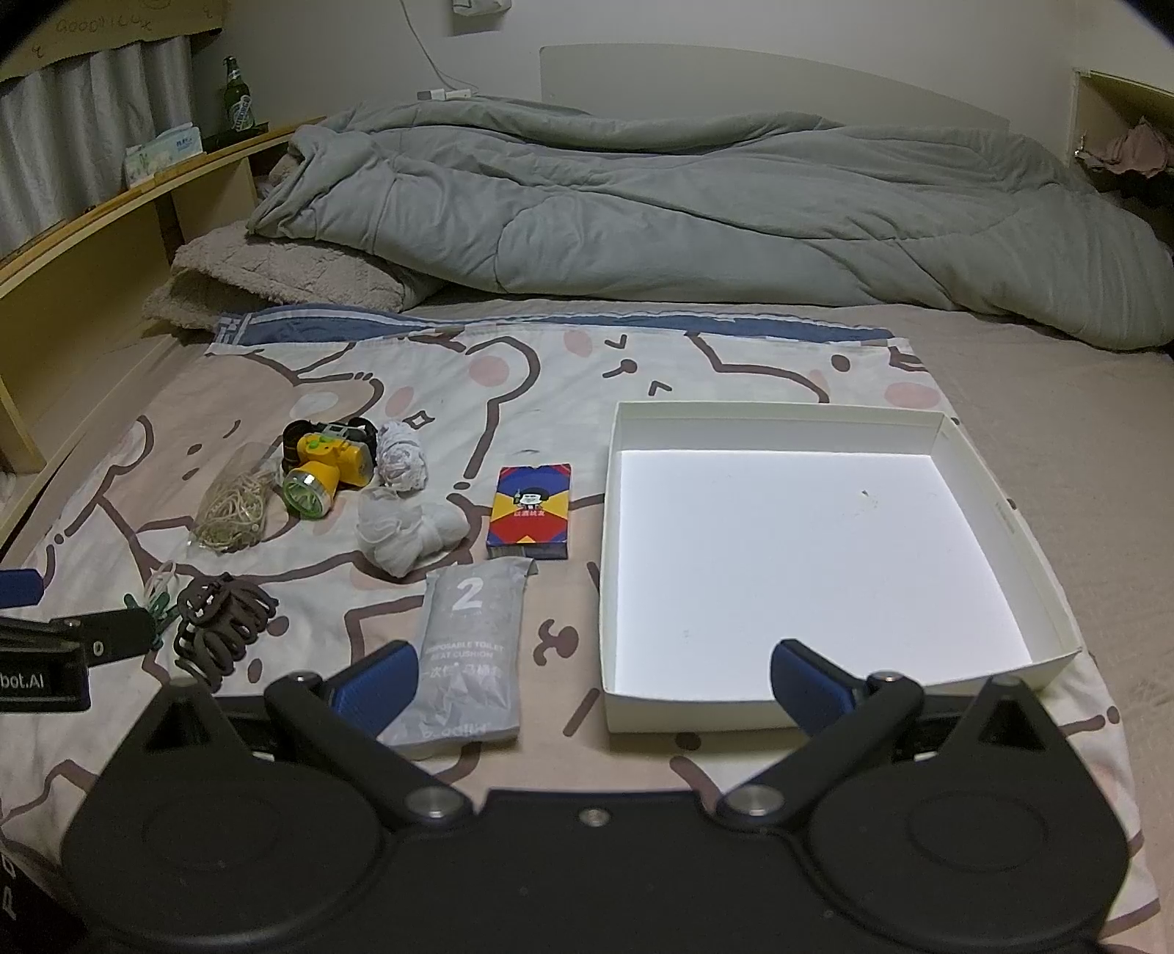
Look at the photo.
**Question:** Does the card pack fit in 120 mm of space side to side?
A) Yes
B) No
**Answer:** A

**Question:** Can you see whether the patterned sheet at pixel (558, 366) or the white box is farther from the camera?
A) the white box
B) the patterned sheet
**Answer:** B

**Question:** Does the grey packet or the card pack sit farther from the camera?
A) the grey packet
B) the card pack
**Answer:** B

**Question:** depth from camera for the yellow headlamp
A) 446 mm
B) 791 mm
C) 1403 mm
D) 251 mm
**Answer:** A

